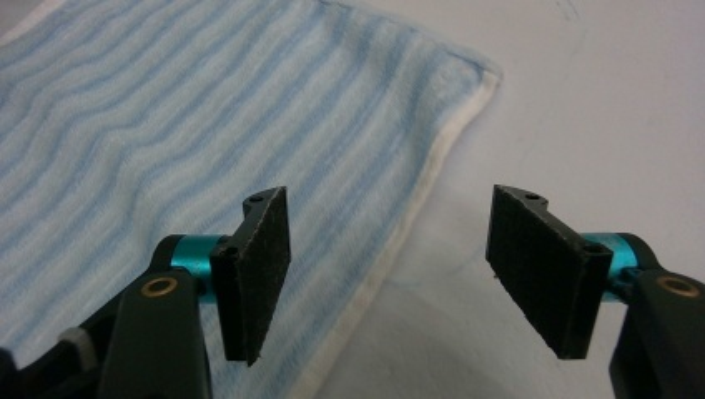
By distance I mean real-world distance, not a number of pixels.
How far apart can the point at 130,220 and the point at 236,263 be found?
0.106m

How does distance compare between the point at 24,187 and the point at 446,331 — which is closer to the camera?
the point at 446,331

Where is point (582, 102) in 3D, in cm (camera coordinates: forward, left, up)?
(15.2, -9.8, 4.1)

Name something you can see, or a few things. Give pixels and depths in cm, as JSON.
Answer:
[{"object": "blue striped towel", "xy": [207, 142], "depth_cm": 16.2}, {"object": "pale mat", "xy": [599, 100], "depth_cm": 15.2}]

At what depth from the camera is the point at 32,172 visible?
164 mm

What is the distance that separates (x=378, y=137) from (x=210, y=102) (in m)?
0.084

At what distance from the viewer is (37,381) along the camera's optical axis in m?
0.054

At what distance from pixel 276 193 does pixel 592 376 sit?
0.107m

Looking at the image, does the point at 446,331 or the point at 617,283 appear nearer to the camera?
the point at 617,283

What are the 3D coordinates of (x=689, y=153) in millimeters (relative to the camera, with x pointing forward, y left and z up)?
(136, -128, 17)

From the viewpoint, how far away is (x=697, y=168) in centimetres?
13.4

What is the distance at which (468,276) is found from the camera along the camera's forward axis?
0.407 feet

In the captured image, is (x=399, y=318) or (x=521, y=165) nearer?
(x=399, y=318)

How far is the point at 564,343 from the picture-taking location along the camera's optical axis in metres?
0.068

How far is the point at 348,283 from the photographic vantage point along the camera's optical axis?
12.7 cm

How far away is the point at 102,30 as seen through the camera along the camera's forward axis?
0.207 metres

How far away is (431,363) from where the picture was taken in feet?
0.371

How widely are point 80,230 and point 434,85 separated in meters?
0.163
